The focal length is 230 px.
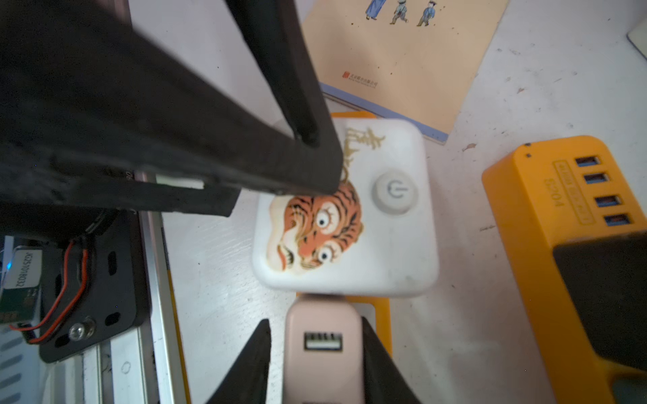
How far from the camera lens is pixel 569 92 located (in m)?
0.171

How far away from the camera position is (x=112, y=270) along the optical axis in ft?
0.519

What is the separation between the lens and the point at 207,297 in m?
0.154

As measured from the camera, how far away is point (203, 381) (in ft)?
0.457

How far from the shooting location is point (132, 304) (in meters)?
0.150

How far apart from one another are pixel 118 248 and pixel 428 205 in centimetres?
20.0

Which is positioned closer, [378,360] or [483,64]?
[378,360]

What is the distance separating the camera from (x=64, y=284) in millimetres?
151

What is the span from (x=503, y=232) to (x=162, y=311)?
0.227 m

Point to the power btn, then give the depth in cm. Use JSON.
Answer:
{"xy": [393, 192], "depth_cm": 7.1}

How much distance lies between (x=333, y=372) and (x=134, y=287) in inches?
5.94

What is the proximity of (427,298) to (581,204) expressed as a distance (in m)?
0.092

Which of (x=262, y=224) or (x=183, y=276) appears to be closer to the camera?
(x=262, y=224)

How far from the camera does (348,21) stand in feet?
0.699

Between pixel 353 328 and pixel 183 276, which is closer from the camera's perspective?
pixel 353 328

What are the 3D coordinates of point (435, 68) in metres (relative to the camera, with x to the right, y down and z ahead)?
(0.101, -0.103, 0.187)

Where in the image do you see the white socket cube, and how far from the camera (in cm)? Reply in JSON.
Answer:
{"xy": [367, 244], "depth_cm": 6.7}

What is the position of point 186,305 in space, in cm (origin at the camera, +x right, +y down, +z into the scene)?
(-8.6, 6.6, 15.4)

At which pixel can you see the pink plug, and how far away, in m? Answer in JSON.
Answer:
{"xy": [321, 349], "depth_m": 0.071}

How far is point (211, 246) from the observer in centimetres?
16.4
